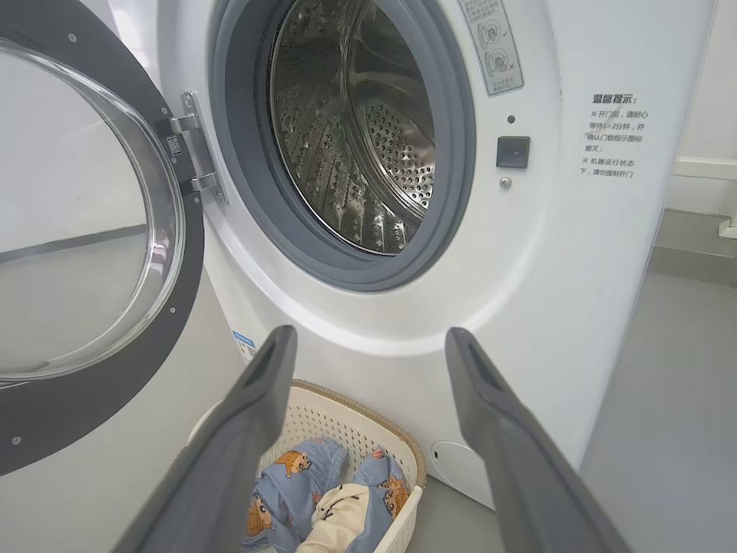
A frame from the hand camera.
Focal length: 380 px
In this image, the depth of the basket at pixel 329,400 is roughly 21.1 inches.
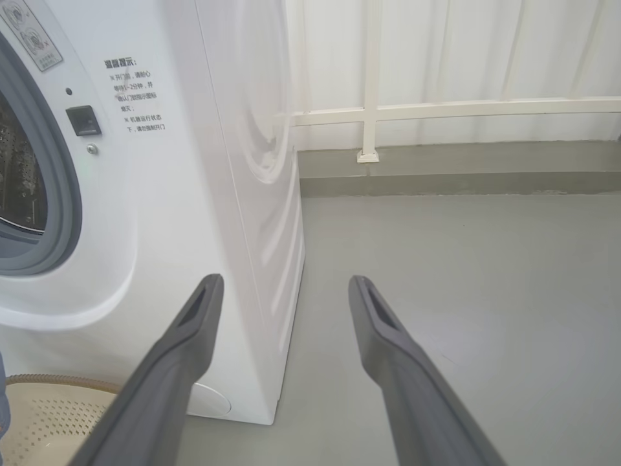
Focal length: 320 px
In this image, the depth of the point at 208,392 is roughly 16.2 inches.
